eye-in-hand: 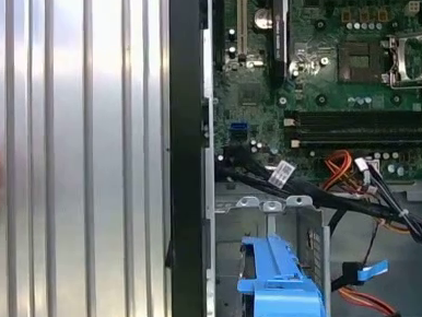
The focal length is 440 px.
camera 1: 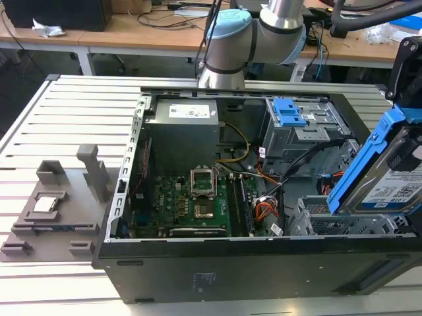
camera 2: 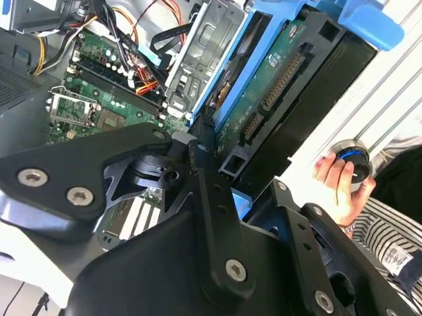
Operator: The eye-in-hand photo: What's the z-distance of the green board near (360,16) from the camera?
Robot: 422 mm
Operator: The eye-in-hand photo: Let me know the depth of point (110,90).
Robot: 453 mm
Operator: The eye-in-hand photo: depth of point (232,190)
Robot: 429 mm
